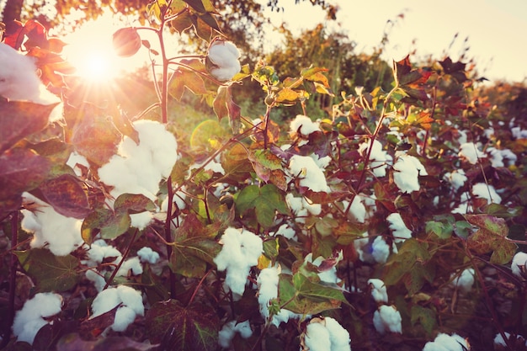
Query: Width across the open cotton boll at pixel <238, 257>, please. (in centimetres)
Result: 5.3
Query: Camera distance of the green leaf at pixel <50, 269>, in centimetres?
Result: 64.6
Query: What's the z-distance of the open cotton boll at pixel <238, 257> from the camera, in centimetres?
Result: 62.5
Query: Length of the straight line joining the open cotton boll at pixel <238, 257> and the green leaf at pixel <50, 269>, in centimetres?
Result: 25.7
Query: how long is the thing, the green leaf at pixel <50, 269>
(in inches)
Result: 3.7
